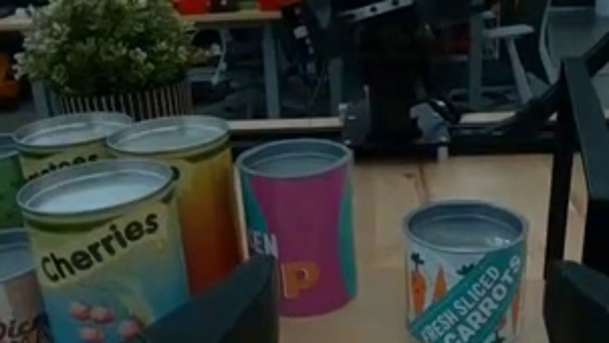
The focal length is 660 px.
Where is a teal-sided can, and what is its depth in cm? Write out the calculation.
Location: (468, 237)
Opposite edges: (408, 278), (523, 278)
Size in the image = 523 − 408 = 115 px
Real size ≈ 5.8 cm
Distance = focal length × real size / size in the image = 660 × 5.8 / 115 = 33.3 cm
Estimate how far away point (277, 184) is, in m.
0.339
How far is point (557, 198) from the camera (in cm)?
37.7
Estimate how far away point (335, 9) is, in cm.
57.0
